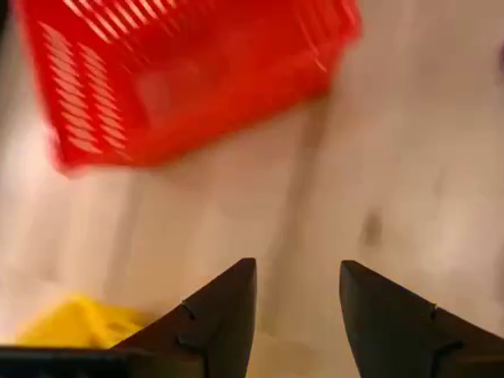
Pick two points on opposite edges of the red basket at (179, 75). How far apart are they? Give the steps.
Actual size ~ 15.3 cm
Edge pixels: (38, 85), (327, 85)
Apparent size = 327 - 38 = 289 px
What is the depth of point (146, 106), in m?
0.24
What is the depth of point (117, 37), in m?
0.23
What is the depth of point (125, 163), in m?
0.20
